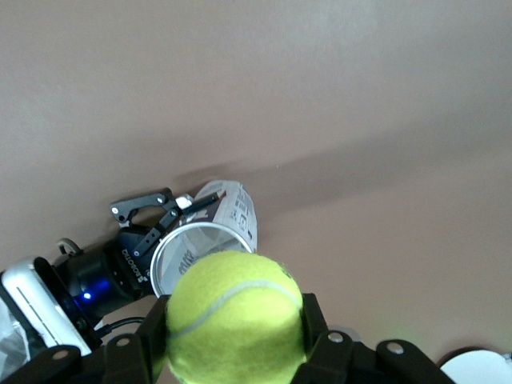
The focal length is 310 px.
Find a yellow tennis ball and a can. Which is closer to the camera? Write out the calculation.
Yellow tennis ball: at (235, 304), depth ≈ 12.4 cm
Can: at (225, 226), depth ≈ 23.8 cm
Depths: 12.4 < 23.8
Closer: yellow tennis ball
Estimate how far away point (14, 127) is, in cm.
36.5
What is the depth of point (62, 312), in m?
0.244
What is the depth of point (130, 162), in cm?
39.0
